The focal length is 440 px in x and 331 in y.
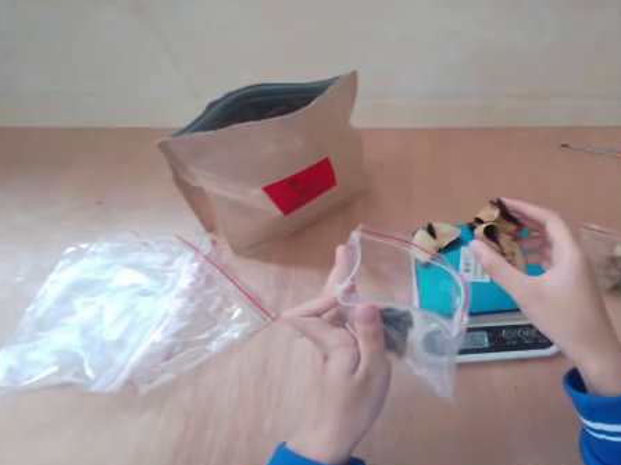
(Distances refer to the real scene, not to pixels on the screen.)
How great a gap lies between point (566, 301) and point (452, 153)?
390 millimetres

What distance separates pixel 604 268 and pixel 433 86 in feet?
1.178

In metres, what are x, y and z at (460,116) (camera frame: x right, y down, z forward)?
(0.200, -0.215, 0.579)

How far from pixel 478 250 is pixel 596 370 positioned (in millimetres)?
116

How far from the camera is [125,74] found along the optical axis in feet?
1.891

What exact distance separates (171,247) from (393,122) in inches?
12.86

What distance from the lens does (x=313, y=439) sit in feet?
1.023

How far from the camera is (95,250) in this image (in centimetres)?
53.6

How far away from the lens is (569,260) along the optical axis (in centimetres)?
24.9

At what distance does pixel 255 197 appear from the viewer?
0.420 meters

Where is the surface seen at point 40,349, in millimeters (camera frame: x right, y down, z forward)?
(-197, 117, 459)

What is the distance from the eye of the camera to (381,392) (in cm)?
30.8

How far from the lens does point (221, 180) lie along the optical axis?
1.281ft

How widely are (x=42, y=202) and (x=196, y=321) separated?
29.4 centimetres

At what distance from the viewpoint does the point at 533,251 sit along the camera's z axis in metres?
0.313

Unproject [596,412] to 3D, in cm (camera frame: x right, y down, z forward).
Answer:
(16.2, 14.3, 23.9)

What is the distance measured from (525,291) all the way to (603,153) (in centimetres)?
42.0

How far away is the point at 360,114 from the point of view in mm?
580
